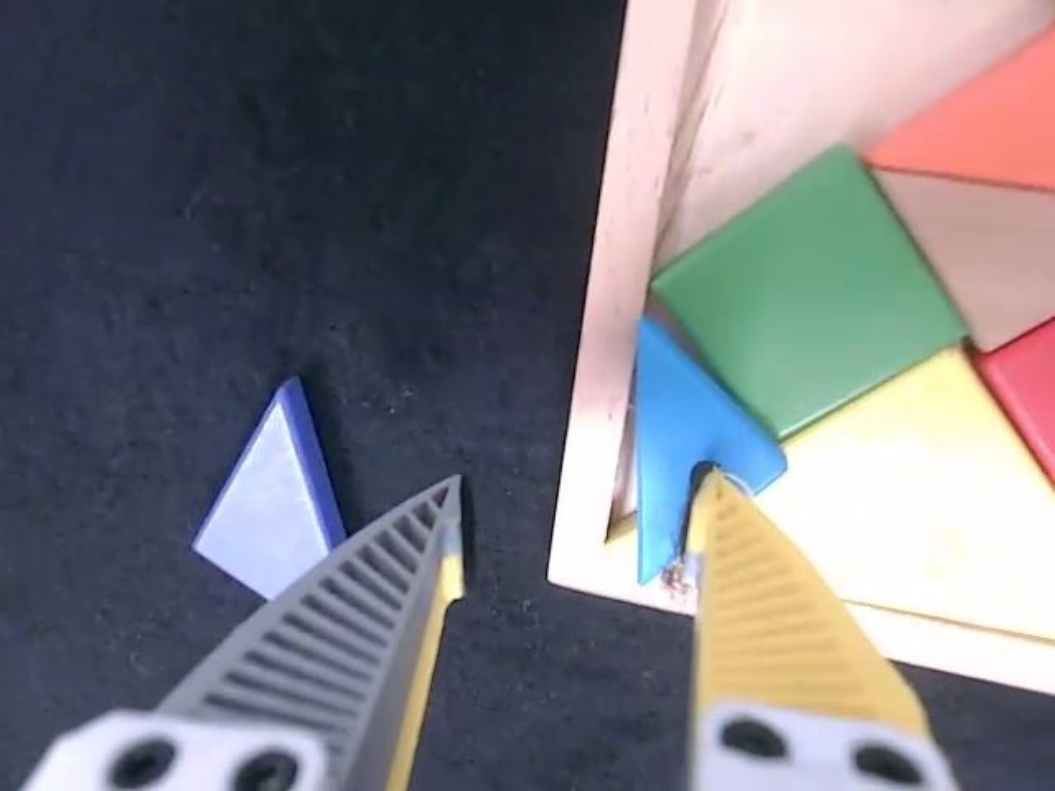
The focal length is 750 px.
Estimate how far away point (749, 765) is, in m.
0.071
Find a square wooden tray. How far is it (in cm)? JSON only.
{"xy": [599, 315], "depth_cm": 13.2}
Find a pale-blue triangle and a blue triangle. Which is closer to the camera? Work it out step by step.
Pale-blue triangle: at (274, 493), depth: about 15.5 cm
Blue triangle: at (678, 430), depth: about 12.6 cm
Comparison: 12.6 < 15.5
Closer to the camera: blue triangle
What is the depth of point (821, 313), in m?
0.121
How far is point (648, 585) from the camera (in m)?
0.146
